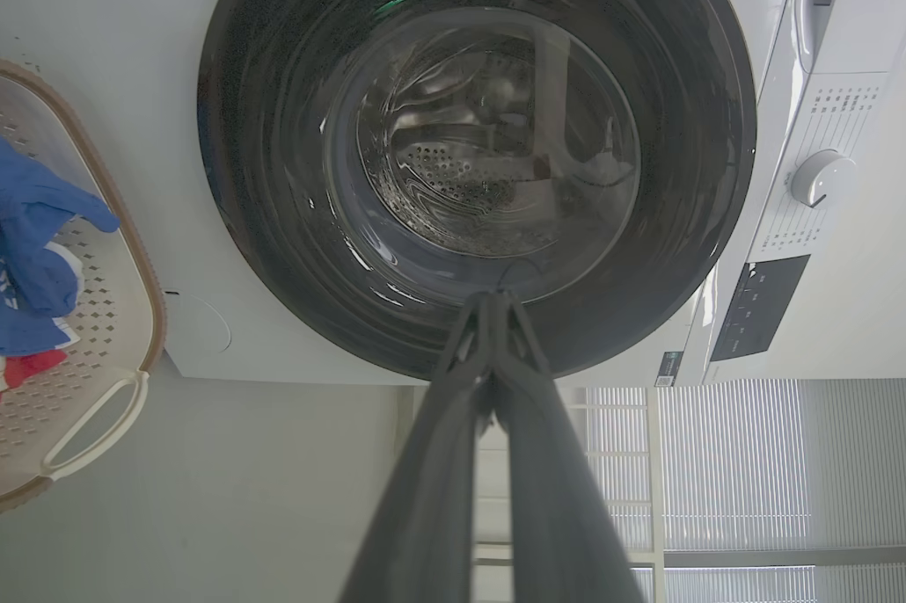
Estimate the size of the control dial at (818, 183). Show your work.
Real size ≈ 5.8 cm
Edges: (806, 204), (837, 151)
Apparent size = √((837 - 806)² + (204 - 151)²) = 61 px
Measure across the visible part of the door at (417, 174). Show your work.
Real size ≈ 49.1 cm
Edges: (207, 174), (749, 174)
Apparent size = 749 - 207 = 542 px
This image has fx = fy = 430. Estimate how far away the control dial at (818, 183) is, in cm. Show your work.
Depth = focal length · real size / apparent size = 430 · 5.8 / 61 = 40.9 cm
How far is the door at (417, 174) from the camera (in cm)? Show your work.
Depth = focal length · real size / apparent size = 430 · 49.1 / 542 = 39.0 cm
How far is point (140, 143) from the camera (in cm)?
41.5
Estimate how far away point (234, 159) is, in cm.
38.5
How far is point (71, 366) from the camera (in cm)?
40.7
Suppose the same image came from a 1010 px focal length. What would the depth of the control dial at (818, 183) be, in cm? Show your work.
Depth = focal length · real size / apparent size = 1010 · 5.8 / 61 = 96.0 cm
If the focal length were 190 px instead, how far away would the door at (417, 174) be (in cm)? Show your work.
Depth = focal length · real size / apparent size = 190 · 49.1 / 542 = 17.2 cm
